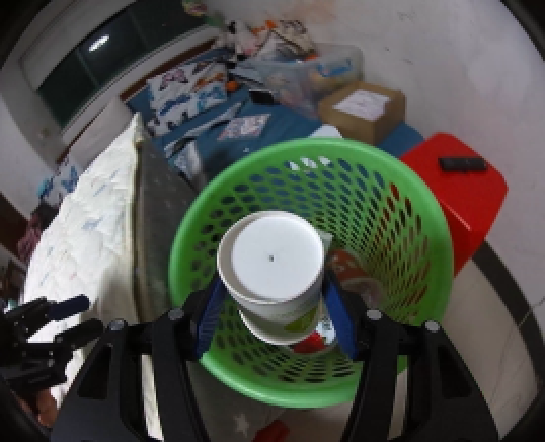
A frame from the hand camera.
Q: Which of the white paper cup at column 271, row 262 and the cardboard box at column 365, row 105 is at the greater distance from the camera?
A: The cardboard box.
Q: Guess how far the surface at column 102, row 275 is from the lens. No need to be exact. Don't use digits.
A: Eighteen centimetres.
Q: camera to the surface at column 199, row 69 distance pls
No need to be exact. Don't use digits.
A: One hundred twelve centimetres.
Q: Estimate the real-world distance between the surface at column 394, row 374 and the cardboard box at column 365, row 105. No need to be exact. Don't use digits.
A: Seventy-eight centimetres.
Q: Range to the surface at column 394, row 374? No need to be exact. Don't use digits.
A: Four centimetres.
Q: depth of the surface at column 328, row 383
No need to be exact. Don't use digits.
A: Eleven centimetres.
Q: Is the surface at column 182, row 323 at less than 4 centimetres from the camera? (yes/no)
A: No.
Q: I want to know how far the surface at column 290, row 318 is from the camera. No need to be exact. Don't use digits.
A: Ten centimetres.
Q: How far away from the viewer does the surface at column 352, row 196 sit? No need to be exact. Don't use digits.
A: Twenty-seven centimetres.
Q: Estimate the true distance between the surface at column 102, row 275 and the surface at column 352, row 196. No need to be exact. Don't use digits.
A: Thirty-three centimetres.
